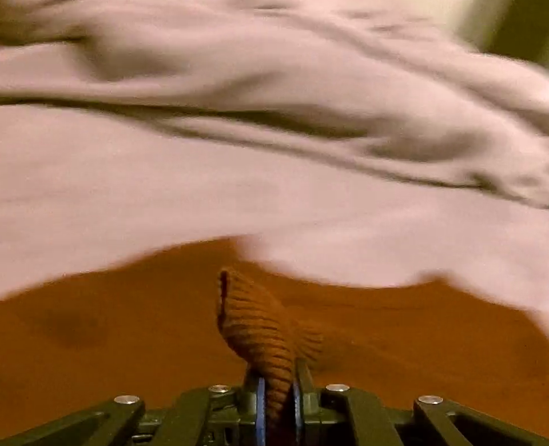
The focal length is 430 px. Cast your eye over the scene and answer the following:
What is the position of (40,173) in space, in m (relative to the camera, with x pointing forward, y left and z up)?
(0.332, 0.203, 0.047)

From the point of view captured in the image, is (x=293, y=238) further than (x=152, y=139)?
No

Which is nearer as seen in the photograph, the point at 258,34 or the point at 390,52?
the point at 258,34

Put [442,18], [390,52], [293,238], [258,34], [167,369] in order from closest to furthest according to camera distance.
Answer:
[167,369], [293,238], [258,34], [390,52], [442,18]

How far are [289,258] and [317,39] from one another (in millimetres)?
313

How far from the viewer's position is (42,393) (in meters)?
0.192

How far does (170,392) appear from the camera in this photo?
0.219m

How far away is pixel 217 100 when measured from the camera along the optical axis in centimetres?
45.5

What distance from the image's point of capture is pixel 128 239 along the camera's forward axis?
0.308m

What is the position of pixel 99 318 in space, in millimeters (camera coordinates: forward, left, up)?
(245, 108, -57)

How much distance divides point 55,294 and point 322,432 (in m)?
0.212

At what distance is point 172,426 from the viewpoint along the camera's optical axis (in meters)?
0.080

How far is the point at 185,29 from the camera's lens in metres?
0.452

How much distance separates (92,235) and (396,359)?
0.238 meters

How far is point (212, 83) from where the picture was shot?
1.460ft

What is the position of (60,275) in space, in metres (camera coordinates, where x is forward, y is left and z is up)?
(0.263, 0.145, -0.033)

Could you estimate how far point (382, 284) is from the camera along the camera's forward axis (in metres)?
0.351

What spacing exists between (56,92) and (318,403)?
0.441 metres

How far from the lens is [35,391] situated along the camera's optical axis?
0.626 ft

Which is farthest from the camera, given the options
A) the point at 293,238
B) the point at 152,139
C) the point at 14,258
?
the point at 152,139

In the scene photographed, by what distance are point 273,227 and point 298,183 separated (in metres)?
0.081

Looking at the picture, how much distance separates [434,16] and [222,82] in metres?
1.922

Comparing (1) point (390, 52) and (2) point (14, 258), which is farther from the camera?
(1) point (390, 52)
